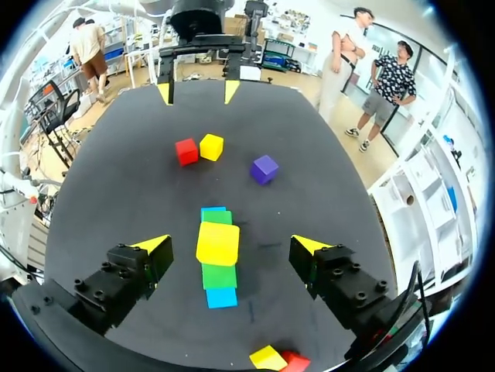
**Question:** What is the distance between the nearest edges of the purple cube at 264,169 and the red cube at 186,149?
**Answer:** 88 mm.

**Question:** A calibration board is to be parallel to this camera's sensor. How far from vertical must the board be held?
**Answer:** 55°.

